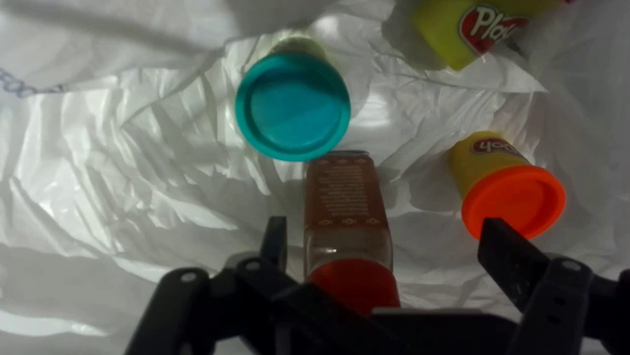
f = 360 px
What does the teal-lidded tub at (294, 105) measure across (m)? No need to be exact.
About 0.05 m

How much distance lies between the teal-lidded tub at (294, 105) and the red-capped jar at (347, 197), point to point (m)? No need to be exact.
About 0.06 m

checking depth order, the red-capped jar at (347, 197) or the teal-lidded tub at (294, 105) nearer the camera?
The teal-lidded tub

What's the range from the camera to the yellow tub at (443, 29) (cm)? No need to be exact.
About 15 cm

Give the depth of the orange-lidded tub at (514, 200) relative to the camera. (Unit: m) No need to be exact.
About 0.19 m

